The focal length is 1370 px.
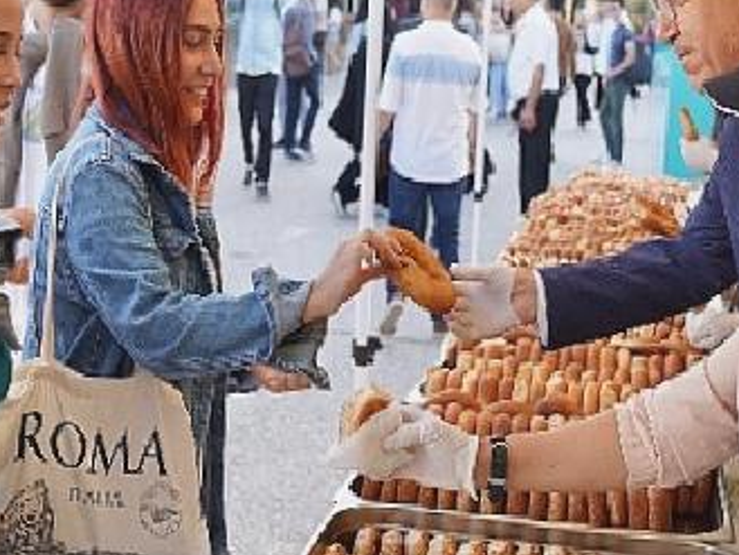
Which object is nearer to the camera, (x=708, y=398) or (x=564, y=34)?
(x=708, y=398)

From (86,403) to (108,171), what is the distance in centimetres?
39

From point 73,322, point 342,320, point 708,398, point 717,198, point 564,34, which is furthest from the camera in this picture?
point 564,34

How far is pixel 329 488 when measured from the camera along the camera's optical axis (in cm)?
532

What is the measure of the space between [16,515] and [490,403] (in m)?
1.39

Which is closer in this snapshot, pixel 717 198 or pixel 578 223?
pixel 717 198

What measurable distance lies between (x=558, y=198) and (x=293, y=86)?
721 cm

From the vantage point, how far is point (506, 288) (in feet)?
9.41

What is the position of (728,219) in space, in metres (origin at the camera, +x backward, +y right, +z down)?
(-2.95, 0.79, -0.13)

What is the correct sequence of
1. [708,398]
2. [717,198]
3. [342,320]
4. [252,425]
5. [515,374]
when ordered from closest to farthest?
1. [708,398]
2. [717,198]
3. [515,374]
4. [252,425]
5. [342,320]

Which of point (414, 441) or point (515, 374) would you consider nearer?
point (414, 441)

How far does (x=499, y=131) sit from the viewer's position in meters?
20.5

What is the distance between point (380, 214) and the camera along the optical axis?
11430 millimetres

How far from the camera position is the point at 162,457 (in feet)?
7.63

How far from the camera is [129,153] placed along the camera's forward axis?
7.89 ft

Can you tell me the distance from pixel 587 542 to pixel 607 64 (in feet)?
44.0

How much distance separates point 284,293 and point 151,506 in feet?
1.37

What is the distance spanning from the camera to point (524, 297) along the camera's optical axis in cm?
287

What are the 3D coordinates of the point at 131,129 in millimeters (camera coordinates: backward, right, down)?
(-2436, -416, -261)

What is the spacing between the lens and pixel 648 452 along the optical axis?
2126mm

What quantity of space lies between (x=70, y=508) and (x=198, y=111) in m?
0.76

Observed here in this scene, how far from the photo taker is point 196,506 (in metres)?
2.42

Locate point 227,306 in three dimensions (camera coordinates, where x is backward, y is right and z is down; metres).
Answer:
(-2.39, -0.24, 0.05)
